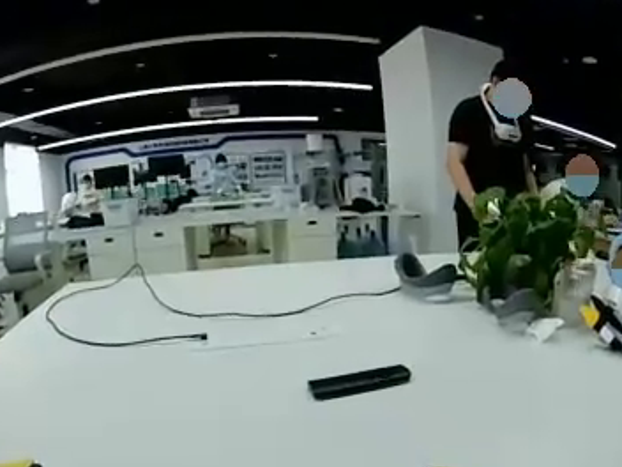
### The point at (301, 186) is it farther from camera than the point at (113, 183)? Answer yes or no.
no

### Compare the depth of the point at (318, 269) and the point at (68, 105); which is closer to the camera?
point at (318, 269)

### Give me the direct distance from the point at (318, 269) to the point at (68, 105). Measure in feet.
16.5

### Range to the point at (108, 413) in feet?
1.3

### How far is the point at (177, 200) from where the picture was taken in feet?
17.7

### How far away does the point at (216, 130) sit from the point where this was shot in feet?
18.8

